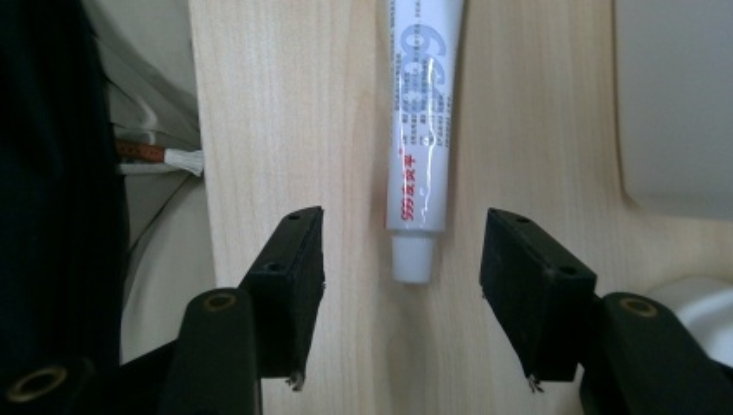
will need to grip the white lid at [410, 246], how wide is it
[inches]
0.5

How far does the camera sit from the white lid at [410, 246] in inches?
5.1

